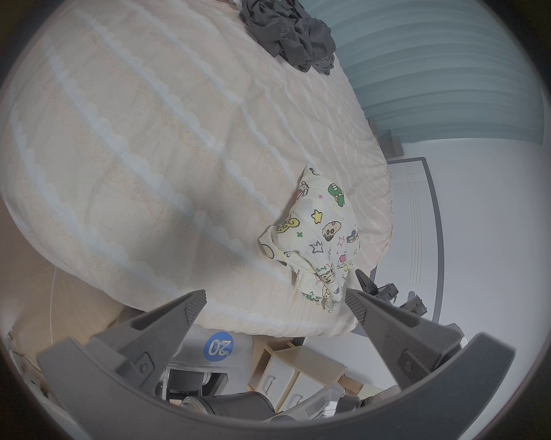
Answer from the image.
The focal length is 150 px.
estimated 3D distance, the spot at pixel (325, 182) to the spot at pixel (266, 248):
15.0 cm
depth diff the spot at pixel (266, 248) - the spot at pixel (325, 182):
-4.3 cm
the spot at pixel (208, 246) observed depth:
15.4 cm
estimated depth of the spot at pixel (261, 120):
20.8 cm
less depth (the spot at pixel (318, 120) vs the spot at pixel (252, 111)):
the spot at pixel (252, 111)
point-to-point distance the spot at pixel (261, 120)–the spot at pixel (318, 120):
20.7 cm
